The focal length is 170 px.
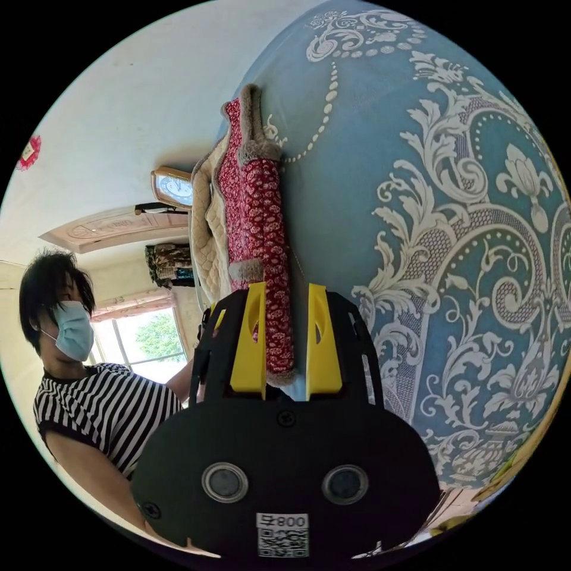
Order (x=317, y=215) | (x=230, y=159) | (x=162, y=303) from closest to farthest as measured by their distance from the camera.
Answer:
(x=317, y=215), (x=230, y=159), (x=162, y=303)

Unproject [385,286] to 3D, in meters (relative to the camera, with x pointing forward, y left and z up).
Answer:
(0.121, -0.078, 0.004)

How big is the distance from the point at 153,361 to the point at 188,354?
76.3 cm

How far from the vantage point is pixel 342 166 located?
0.127 m

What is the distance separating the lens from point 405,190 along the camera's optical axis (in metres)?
0.089

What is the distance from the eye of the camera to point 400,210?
0.319 ft

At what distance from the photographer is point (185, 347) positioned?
2.543 m

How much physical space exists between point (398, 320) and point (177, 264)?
7.221 ft

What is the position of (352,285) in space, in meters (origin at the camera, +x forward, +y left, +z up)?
(0.149, -0.060, 0.005)

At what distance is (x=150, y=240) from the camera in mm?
1490

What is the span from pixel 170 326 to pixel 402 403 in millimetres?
3246

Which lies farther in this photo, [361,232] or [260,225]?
[260,225]

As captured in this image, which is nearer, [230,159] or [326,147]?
[326,147]

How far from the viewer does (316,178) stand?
0.518 feet

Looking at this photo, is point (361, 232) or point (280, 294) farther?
point (280, 294)

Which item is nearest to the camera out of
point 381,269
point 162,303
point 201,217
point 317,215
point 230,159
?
point 381,269

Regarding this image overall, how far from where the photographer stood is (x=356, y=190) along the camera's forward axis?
4.84 inches

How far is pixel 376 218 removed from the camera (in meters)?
0.115

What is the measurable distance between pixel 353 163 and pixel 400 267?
0.099 metres

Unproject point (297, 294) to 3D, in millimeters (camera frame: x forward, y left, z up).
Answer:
(225, -13, -5)

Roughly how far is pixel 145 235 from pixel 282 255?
2067 mm

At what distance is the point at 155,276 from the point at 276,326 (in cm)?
227.0

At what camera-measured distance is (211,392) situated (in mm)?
55
